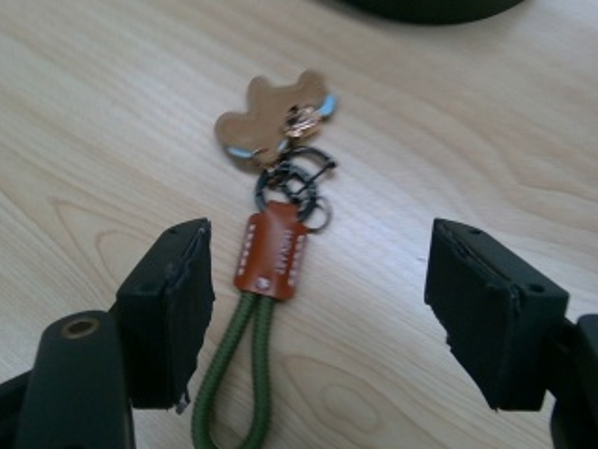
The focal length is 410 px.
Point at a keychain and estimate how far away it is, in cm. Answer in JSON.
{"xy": [264, 135], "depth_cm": 18.4}
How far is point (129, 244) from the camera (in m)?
0.184
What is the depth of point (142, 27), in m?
0.212
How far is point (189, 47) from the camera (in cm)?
20.7
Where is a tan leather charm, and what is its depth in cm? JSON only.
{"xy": [275, 238], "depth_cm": 16.7}
